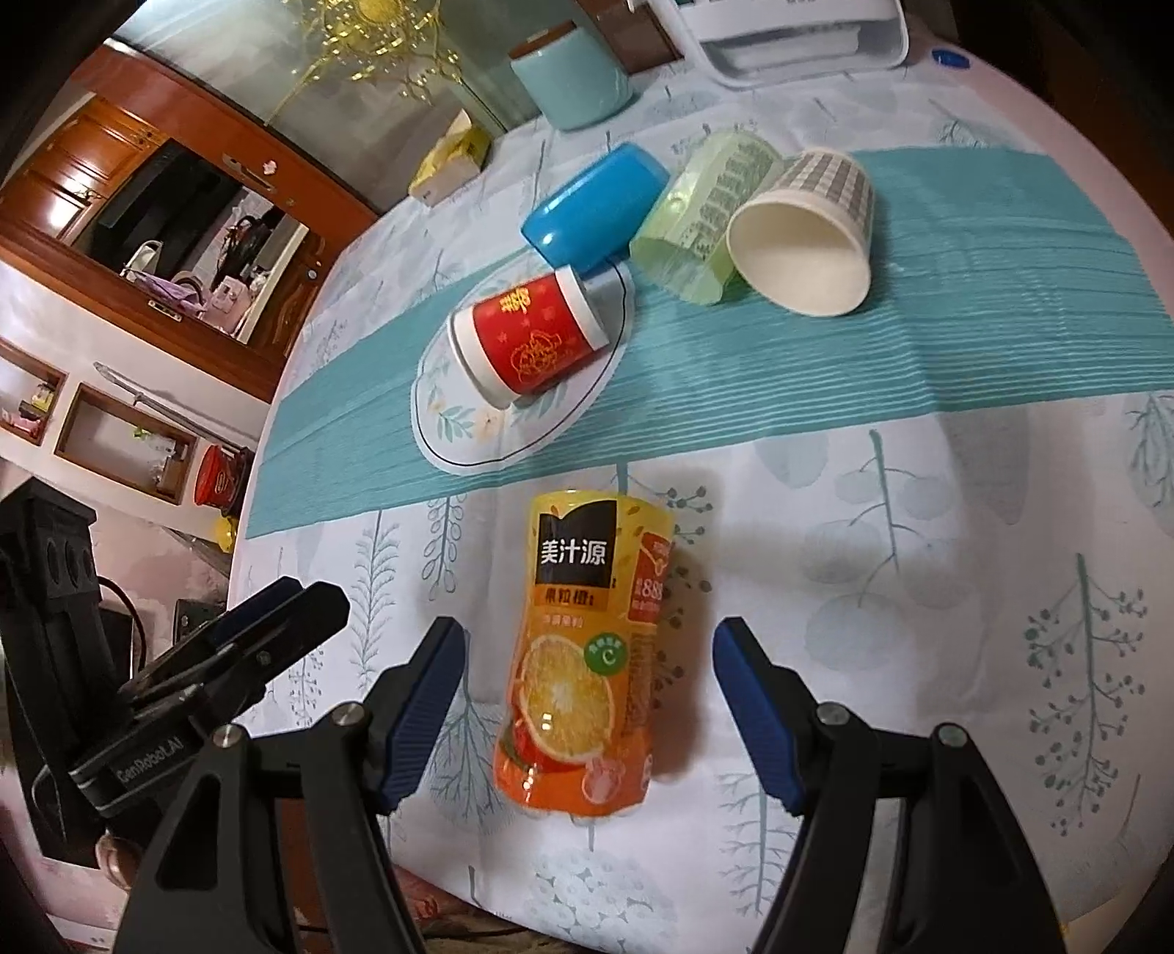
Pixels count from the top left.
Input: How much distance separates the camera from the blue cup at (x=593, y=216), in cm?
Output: 24 centimeters
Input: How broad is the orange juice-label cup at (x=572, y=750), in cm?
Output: 5 centimeters
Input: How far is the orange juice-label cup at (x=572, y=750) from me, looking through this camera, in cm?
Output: 14 centimeters
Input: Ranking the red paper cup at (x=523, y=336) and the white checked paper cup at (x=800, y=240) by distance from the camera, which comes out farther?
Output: The red paper cup
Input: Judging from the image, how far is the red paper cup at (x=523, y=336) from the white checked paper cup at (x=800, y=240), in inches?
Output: 6 inches
